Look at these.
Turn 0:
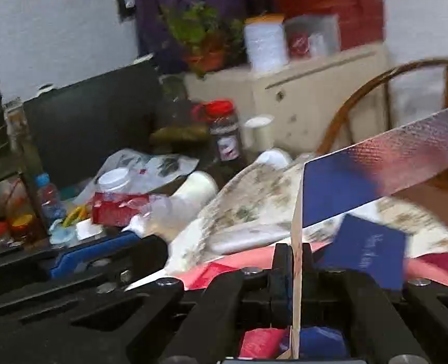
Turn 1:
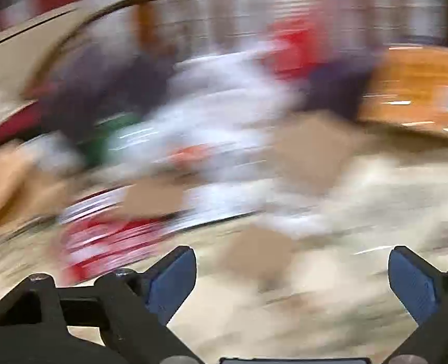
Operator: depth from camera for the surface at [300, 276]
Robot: about 223 mm
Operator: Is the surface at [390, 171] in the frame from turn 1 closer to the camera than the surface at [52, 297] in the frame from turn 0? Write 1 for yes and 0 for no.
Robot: 0
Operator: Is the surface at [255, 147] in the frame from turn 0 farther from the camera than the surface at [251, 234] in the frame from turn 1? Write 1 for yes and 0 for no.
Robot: 1
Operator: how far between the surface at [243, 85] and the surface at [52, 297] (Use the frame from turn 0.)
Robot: about 1055 mm
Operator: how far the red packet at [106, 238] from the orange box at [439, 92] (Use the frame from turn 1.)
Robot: about 280 mm
